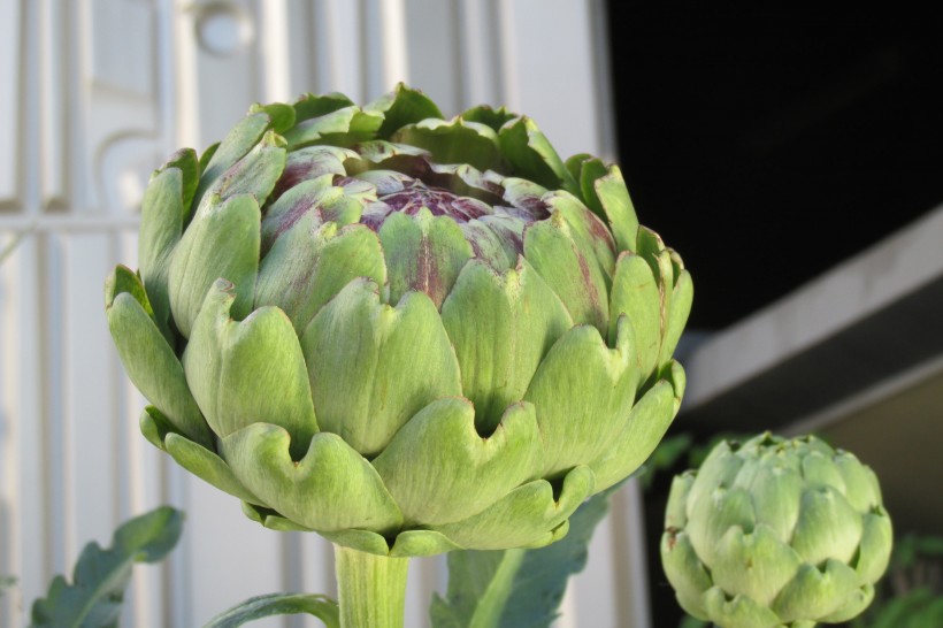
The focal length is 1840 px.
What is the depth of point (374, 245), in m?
0.35
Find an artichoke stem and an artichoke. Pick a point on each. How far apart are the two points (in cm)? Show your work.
Artichoke stem: pixel (370, 589), depth ≈ 37.4 cm
Artichoke: pixel (400, 324), depth ≈ 33.6 cm
Gap in the image plane ≈ 5.4 cm
Depth gap = 37.4 - 33.6 = 3.8 cm
Distance = √(gap in the image plane² + depth gap²) = √(5.4² + 3.8²) = 6.6 cm
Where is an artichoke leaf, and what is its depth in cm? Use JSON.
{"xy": [247, 369], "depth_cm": 33.6}
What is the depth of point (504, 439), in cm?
33.4
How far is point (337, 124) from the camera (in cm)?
38.4
